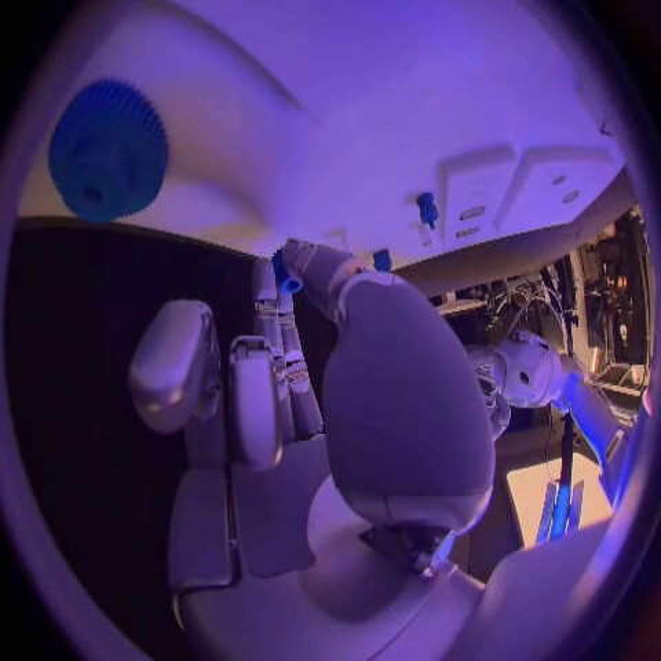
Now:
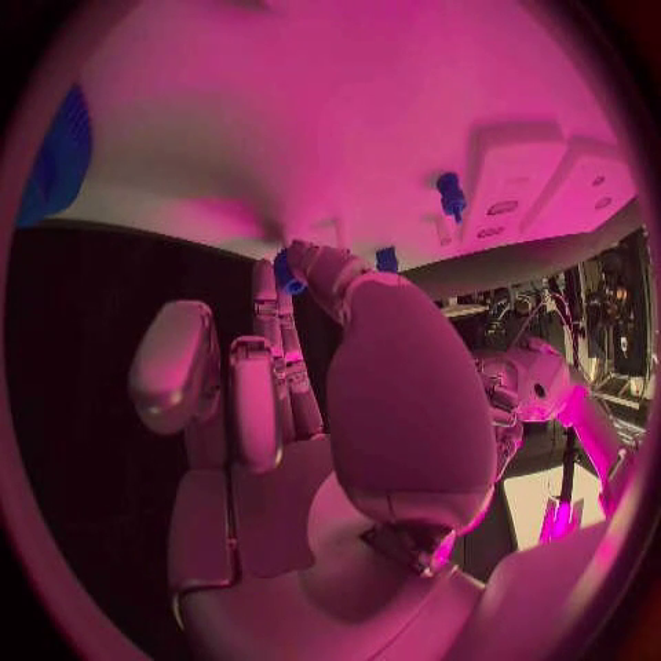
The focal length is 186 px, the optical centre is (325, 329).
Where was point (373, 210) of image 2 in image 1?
[369, 222]
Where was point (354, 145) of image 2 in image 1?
[355, 182]
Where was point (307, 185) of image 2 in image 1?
[321, 207]
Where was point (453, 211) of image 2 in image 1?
[428, 221]
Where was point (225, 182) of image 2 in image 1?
[264, 205]
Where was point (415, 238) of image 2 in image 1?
[403, 241]
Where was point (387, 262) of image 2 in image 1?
[384, 262]
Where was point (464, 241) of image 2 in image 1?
[444, 241]
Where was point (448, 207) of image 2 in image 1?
[424, 218]
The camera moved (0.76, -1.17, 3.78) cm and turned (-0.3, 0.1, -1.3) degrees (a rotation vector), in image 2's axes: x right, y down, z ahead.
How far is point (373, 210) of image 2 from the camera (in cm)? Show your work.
Match in image 1: (369, 222)
Lens distortion: too large to triangulate
Depth by eye ~ 10.6 cm
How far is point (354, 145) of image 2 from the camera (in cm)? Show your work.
Match in image 1: (355, 182)
Lens distortion: too large to triangulate
Depth by eye ~ 6.2 cm
